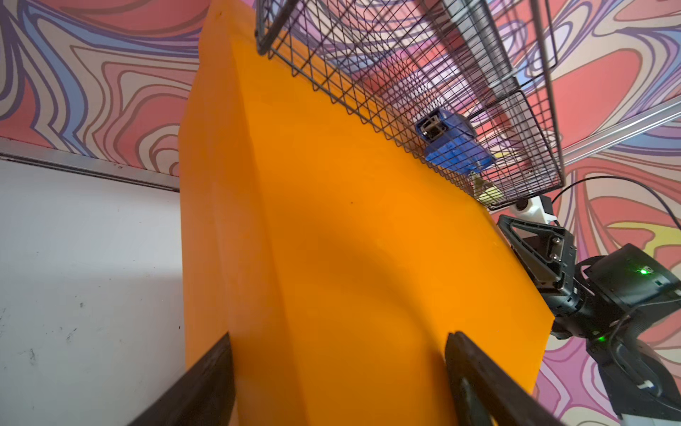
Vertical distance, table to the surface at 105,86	12.0 cm.
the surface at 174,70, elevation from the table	18.0 cm.
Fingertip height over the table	34.6 cm.
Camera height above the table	42.6 cm.
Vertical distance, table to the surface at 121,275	0.0 cm.
